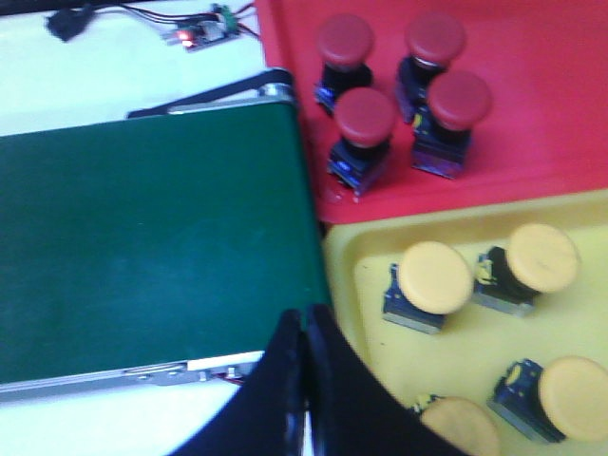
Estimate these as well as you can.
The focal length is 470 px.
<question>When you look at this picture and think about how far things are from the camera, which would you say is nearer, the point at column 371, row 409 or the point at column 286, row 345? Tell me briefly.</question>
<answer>Going with the point at column 371, row 409.</answer>
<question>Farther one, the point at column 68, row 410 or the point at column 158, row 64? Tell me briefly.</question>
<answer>The point at column 158, row 64 is the farther one.</answer>
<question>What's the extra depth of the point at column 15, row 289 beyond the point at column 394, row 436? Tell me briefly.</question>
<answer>About 18.8 cm further away.</answer>
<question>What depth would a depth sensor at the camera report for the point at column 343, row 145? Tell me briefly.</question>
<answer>Depth: 30.7 cm.</answer>
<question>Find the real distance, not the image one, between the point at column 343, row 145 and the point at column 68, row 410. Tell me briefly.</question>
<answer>Somewhere around 24.2 cm.</answer>
